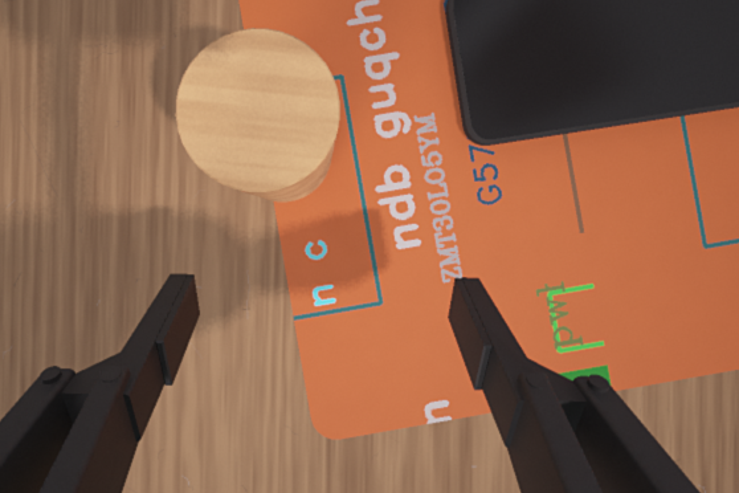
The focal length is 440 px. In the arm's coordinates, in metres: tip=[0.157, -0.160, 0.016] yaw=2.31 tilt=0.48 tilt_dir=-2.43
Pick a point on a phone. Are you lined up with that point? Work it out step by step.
Phone: pixel (599, 45)
Where the gripper would land: (322, 273)
Gap right in the picture ≈ 0.129 m
Gap up in the picture ≈ 0.109 m
Picture right, in the arm's axes = (cos(yaw), sin(yaw)) = (cos(2.31), sin(2.31)) = (-0.674, 0.739)
Picture up, in the arm's axes = (-sin(yaw), cos(yaw)) = (-0.739, -0.674)
Move = gap right * picture right + gap up * picture up = 0.129 * (-0.674, 0.739) + 0.109 * (-0.739, -0.674) = (-0.167, 0.022) m
Goal = tip + move = (0.157, -0.160) + (-0.167, 0.022) = (-0.010, -0.138) m
Length of the move = sqrt((-0.167)^2 + 0.022^2) = 0.168 m
Lined up (within 0.02 m)? 0.168 >= 0.02, so no
